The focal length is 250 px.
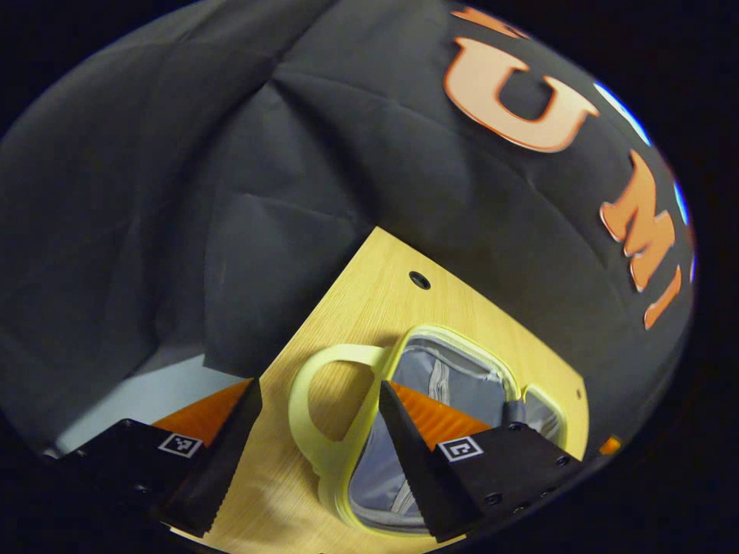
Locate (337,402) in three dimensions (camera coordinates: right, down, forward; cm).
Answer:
(-2.8, 15.1, 22.9)

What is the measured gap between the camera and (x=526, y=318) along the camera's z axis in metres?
0.66

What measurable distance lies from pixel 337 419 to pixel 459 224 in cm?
54.8

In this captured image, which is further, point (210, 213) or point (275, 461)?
point (210, 213)

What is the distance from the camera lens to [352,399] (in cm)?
23.9

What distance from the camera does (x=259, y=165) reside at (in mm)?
490

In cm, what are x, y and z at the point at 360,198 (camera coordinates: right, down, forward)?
(-1.7, -23.0, 61.0)

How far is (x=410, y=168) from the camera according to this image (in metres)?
0.53

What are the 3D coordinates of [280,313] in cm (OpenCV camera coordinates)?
(-28.3, 13.5, 74.5)

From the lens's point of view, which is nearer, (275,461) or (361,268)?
(275,461)

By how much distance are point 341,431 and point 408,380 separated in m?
0.12

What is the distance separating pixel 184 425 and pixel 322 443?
0.15 m

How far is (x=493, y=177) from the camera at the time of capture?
47.7cm

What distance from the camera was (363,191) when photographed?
0.59 meters

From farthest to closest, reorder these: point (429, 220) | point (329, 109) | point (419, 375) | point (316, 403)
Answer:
point (429, 220) > point (329, 109) > point (419, 375) > point (316, 403)

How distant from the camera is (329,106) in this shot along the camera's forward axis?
43.4cm

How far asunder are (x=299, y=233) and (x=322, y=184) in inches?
6.26

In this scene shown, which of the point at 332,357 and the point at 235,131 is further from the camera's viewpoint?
the point at 235,131

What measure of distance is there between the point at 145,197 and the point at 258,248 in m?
0.34

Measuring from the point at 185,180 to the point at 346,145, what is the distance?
0.38 metres

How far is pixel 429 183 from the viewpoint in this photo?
544mm

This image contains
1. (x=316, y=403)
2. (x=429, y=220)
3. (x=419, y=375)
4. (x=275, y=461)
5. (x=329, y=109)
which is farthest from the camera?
(x=429, y=220)

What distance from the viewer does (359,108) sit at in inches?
17.36
